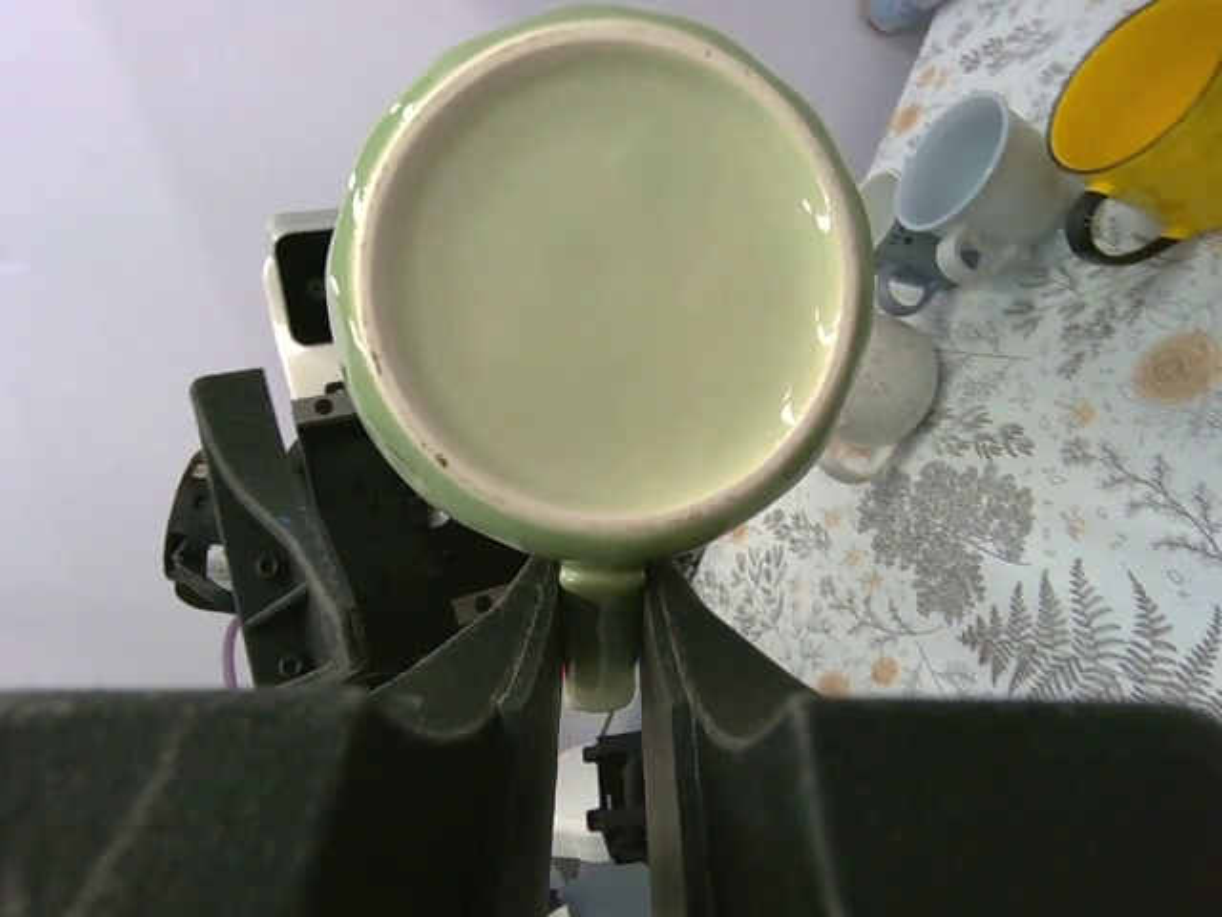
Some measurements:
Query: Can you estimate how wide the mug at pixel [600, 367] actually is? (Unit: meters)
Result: Close to 0.071 m.
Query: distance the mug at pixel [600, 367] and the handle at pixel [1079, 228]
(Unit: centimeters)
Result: Looks like 37.6 cm.
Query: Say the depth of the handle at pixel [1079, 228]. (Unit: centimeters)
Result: Roughly 37.1 cm.
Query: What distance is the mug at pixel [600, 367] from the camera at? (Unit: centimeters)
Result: About 9.9 cm.
